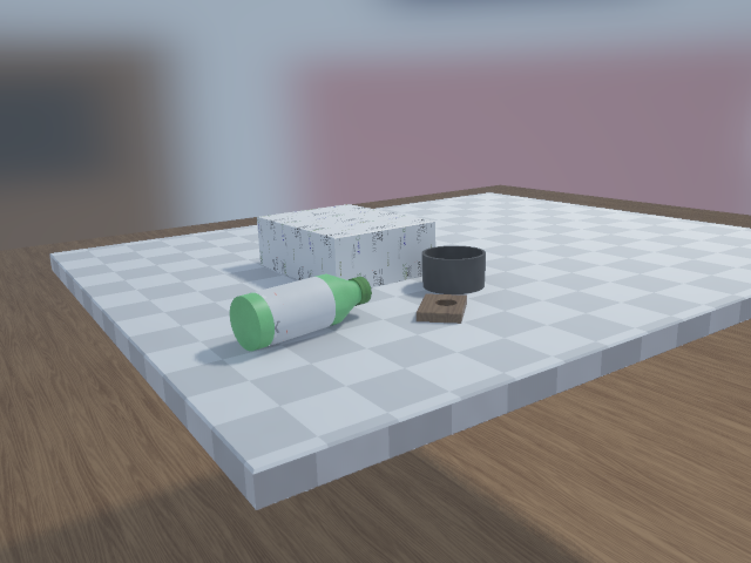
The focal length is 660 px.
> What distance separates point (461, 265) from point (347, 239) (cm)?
13.8
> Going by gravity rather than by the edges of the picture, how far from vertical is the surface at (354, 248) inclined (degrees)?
0
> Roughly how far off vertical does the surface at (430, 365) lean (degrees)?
90
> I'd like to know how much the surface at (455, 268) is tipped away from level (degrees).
89
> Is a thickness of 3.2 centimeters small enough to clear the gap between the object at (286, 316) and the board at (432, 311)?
Yes.
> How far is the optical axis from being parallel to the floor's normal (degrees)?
75
